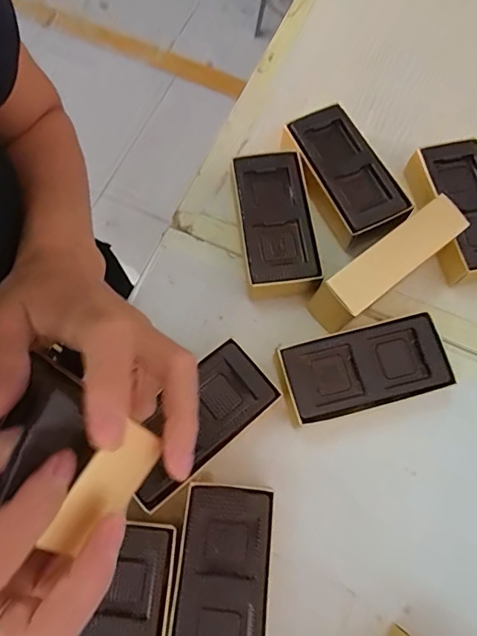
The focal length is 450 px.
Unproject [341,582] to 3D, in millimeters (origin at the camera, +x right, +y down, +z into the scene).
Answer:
(68, 175, 297)

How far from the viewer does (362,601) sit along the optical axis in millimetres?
292

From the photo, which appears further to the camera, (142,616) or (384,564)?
(384,564)

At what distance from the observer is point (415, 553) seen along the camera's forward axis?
30.6 cm

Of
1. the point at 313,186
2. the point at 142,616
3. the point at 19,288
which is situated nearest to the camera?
the point at 19,288

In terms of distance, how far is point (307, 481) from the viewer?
316 millimetres

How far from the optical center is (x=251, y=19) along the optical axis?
1.559 m

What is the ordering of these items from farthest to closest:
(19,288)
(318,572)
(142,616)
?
(318,572)
(142,616)
(19,288)

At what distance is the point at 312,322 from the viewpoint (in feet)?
1.138

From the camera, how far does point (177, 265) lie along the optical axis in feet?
1.186

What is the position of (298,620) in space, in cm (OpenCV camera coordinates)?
(3.9, 19.6, 29.0)

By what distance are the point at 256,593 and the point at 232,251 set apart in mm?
241

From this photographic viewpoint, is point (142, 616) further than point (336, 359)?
No

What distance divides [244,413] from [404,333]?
127 millimetres

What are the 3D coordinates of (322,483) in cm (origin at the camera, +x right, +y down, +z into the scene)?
(5.9, 11.6, 31.5)

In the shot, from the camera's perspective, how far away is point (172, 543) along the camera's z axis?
271 mm

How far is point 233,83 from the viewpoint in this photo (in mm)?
1372

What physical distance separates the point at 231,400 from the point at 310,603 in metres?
0.141

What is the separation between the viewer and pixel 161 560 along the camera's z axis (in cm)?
26.9

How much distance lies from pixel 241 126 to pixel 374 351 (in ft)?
0.759

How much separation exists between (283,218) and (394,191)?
0.093 metres

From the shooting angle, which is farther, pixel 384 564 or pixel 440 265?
pixel 440 265

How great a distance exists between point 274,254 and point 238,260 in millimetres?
39
